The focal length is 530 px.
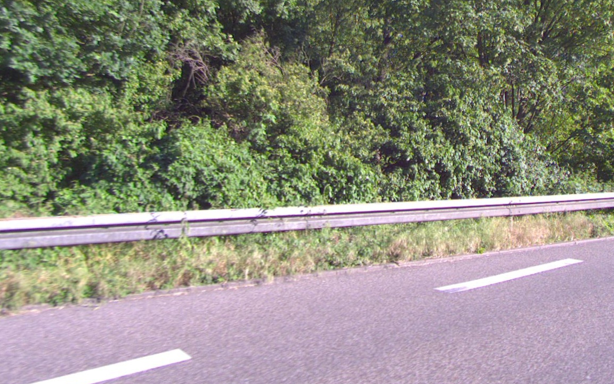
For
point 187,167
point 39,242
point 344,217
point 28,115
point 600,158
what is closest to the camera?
point 39,242

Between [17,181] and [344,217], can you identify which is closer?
[344,217]

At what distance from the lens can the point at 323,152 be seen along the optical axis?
10061 millimetres

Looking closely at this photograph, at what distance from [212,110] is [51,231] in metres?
5.04

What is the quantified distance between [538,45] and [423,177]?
23.6 feet

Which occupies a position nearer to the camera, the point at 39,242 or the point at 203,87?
the point at 39,242

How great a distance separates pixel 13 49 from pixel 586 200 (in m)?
10.4

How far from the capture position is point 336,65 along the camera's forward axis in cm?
1373

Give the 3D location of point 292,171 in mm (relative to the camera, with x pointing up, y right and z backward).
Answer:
(340, -244, -9149)

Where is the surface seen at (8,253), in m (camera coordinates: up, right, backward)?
(-0.60, -3.07, -5.79)

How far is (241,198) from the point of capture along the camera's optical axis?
838cm

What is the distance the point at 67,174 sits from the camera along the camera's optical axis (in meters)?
9.15

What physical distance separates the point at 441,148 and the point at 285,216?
5197 mm

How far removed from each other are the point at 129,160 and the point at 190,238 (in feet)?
7.61

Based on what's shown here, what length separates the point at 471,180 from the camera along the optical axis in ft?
39.9

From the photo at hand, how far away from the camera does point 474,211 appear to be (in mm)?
8637

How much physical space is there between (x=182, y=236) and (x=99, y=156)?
2.89 metres

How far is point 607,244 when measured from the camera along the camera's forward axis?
8.87 meters

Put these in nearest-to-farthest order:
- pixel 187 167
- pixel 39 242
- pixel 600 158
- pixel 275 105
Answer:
pixel 39 242 → pixel 187 167 → pixel 275 105 → pixel 600 158

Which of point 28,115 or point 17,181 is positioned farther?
point 28,115

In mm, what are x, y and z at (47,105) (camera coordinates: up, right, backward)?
(1308, -4038, -8563)

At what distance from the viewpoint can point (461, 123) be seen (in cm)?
1166

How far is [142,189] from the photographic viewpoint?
7959 mm
